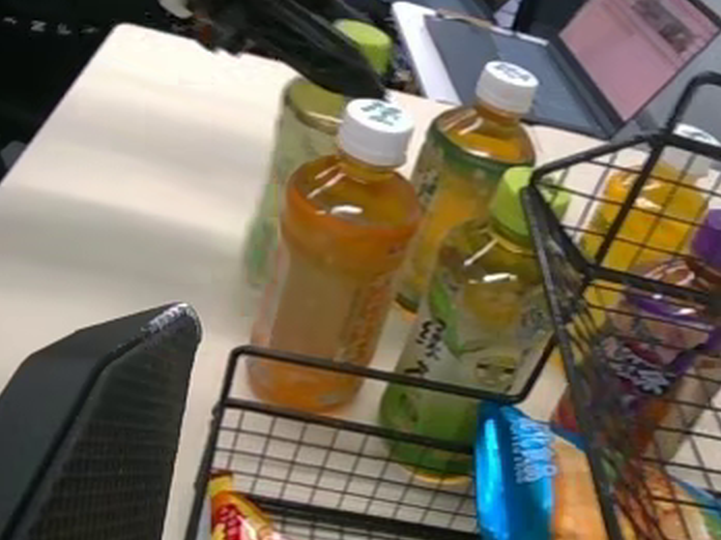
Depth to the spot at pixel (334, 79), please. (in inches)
14.9 inches.
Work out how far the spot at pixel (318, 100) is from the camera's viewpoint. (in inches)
15.3 inches.
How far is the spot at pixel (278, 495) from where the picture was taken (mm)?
356 millimetres.
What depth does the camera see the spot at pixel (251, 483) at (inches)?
14.1 inches.
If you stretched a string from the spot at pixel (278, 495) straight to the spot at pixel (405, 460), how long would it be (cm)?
6.0 centimetres.
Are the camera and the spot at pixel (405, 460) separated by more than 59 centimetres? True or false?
False.
